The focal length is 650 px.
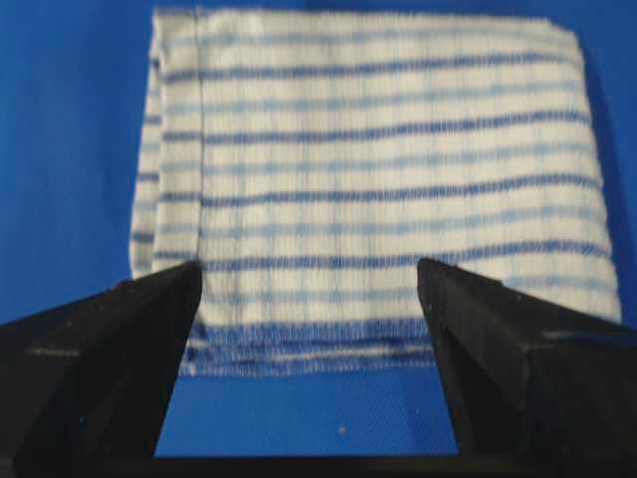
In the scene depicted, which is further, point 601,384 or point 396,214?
point 396,214

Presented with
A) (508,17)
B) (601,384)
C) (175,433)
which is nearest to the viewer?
(601,384)

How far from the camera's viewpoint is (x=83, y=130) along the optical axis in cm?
27.3

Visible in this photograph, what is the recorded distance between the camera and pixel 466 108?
248 millimetres

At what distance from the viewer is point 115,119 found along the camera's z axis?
274 millimetres

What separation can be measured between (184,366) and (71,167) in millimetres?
100

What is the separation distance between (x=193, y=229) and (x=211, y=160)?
0.028m

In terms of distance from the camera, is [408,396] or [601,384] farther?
[408,396]

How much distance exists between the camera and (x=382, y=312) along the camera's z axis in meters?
0.233

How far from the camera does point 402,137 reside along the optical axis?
0.248m

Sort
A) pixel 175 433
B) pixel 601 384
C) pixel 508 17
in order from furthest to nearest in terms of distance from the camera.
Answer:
pixel 508 17 > pixel 175 433 > pixel 601 384

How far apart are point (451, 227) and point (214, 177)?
9.2cm

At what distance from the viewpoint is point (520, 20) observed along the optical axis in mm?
266

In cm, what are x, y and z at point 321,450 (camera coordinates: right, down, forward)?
(0.3, 7.1, 22.6)

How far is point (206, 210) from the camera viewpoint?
24.8cm

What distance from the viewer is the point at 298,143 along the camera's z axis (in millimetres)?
250

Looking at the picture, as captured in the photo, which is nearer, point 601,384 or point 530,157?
point 601,384

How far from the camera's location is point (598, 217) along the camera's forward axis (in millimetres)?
235

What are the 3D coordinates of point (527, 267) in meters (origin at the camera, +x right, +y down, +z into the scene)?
(0.075, 0.007, 0.228)

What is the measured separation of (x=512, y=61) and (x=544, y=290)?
0.091m

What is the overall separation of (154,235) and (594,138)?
0.591 ft

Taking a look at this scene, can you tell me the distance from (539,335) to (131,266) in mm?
184

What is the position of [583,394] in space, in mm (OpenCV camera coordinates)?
(33, 18, 79)
